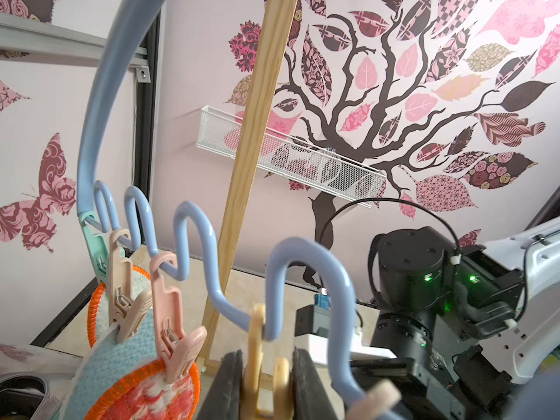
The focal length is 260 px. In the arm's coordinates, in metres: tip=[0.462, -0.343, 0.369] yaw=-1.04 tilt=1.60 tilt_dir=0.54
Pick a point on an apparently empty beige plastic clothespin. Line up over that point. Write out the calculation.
Apparently empty beige plastic clothespin: at (258, 339)
Spot straight below the gripper: (262, 366)
Error right in the image ≈ -0.005 m
Error up in the image ≈ -0.007 m, ignoring height (the point only appears above the landing spot because of the viewpoint)
Image right, in the arm's axes = (cos(yaw), sin(yaw)) = (cos(-1.04), sin(-1.04)) = (0.506, -0.862)
Image up, in the arm's axes = (-sin(yaw), cos(yaw)) = (0.862, 0.506)
Move = error right × image right + error up × image up = -0.005 × (0.506, -0.862) + (-0.007) × (0.862, 0.506) = (-0.009, 0.001) m
Goal = tip + move = (0.462, -0.343) + (-0.009, 0.001) = (0.453, -0.342) m
Distance to move = √((-0.009)² + 0.001²) = 0.009 m
Lined up already (within 0.02 m)? 0.009 < 0.02, so yes
